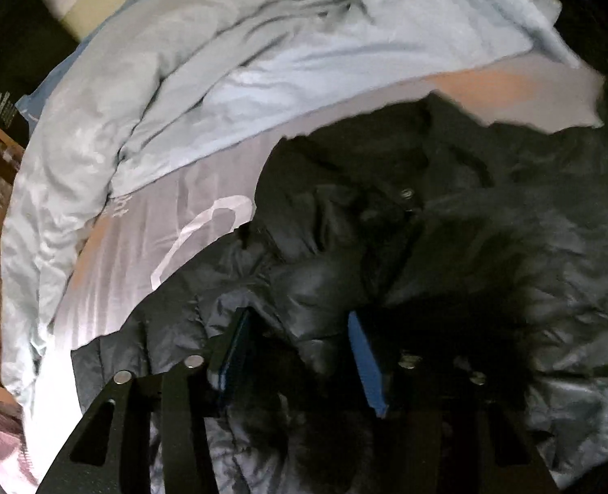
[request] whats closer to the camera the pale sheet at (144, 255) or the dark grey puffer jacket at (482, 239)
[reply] The dark grey puffer jacket.
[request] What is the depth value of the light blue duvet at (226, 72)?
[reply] 26.7 centimeters.
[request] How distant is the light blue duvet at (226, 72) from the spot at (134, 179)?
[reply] 20.1 centimeters.
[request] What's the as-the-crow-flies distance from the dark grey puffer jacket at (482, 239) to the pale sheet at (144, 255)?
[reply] 29.3 centimeters.
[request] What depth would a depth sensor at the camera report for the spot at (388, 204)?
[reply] 12.6 centimeters.
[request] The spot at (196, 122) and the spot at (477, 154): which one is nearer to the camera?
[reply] The spot at (477, 154).
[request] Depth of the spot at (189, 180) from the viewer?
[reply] 25.9 centimeters.
